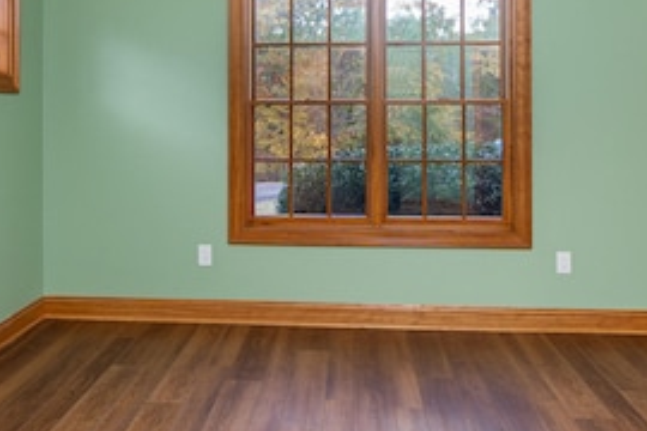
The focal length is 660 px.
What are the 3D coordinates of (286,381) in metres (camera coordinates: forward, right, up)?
(3.16, -0.18, -0.73)

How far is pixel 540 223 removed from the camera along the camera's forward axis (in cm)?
382

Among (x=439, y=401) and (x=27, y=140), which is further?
(x=27, y=140)

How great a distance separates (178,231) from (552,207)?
215 cm

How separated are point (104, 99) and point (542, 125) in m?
2.55

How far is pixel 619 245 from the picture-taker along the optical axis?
3.83 m

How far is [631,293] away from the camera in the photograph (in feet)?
12.7

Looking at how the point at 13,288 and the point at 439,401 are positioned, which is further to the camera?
the point at 13,288

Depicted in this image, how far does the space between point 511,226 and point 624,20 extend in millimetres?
1313

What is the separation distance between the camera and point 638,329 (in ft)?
12.7

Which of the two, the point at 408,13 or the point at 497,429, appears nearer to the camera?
the point at 497,429

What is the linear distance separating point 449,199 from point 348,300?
2.70 ft

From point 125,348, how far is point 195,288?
0.56 metres

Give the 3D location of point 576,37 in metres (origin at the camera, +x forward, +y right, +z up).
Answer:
(3.64, 1.41, 1.02)

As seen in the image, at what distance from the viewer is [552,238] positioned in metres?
3.83

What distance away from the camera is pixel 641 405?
3.00 metres

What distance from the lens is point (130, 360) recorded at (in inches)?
133

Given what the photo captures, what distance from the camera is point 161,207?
153 inches

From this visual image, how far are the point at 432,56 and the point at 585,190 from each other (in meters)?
1.13

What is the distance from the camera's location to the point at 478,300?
3884 millimetres

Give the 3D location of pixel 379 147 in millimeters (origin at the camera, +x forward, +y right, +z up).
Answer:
(3833, 322, 418)
